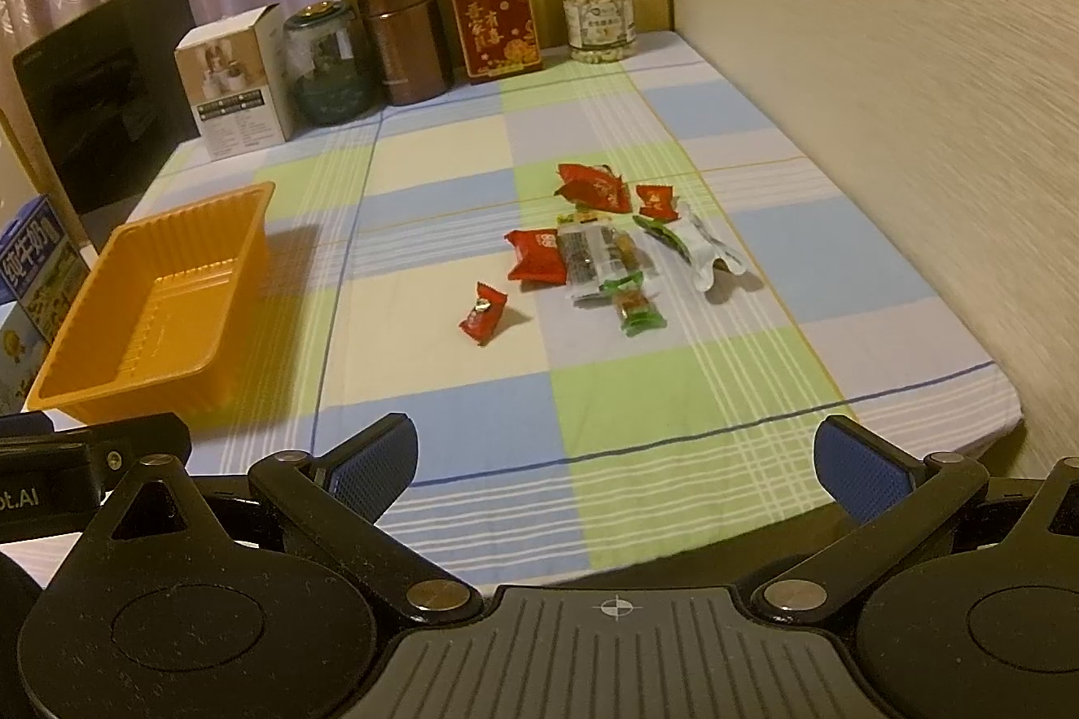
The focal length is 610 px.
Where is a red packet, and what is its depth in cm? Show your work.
Pixel: (479, 326)
Endpoints: (472, 337), (494, 289)
Size in the image = sqrt((494 - 472)^2 + (337 - 289)^2) = 53 px
Physical size: about 3.9 cm
Depth = focal length * physical size / size in the image = 610 * 3.9 / 53 = 44.9 cm
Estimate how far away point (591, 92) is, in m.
0.77
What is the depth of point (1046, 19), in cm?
25.8
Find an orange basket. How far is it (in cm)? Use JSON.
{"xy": [153, 333], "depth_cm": 47.3}
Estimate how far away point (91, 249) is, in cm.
94.3
